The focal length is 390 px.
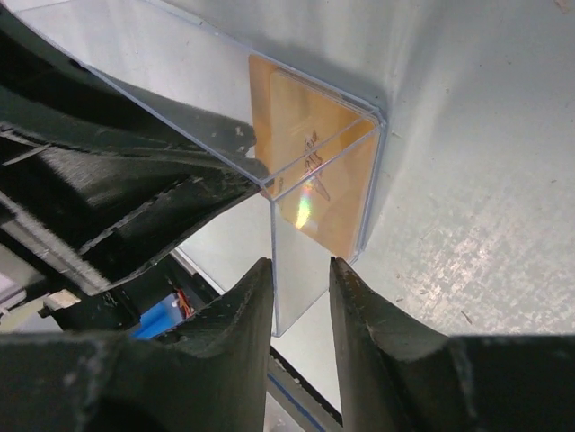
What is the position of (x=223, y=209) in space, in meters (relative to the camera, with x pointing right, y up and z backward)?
(-0.028, 0.003, -0.170)

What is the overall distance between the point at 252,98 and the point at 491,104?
0.118 m

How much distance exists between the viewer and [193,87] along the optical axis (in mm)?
236

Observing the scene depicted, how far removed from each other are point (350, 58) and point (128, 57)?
7.97 inches

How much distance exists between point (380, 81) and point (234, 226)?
193 millimetres

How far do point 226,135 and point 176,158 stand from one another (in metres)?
0.044

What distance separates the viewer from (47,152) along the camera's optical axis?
13.0 centimetres

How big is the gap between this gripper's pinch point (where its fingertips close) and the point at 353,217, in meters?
0.050

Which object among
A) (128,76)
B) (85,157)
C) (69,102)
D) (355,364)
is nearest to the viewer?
(355,364)

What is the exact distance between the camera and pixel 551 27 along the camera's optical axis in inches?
3.69

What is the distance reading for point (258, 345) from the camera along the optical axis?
0.094m

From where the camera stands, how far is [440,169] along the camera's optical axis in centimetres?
14.0

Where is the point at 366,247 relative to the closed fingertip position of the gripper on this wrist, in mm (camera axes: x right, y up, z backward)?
(35, 2, -49)

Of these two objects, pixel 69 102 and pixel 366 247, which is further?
pixel 366 247

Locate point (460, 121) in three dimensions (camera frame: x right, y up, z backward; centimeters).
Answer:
(5.7, 3.1, -12.4)

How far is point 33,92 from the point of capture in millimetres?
152

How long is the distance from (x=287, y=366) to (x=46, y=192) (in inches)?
13.03

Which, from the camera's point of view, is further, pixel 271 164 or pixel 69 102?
pixel 271 164

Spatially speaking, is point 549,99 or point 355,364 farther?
point 549,99

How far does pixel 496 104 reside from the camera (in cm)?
11.3

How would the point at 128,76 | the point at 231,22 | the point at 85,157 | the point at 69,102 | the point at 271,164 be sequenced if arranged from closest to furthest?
the point at 85,157, the point at 69,102, the point at 231,22, the point at 271,164, the point at 128,76

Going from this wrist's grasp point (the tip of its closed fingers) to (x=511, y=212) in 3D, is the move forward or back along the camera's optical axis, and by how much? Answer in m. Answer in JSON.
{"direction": "back", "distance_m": 0.021}

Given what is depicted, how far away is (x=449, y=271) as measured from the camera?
6.46 inches

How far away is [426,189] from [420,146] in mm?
18

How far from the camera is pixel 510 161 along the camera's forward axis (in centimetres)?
11.9

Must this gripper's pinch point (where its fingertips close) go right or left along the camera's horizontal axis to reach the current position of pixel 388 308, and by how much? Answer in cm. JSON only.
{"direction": "right", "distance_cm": 1.9}

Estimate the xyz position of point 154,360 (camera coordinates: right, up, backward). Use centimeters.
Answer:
(-1.3, -1.5, -3.9)
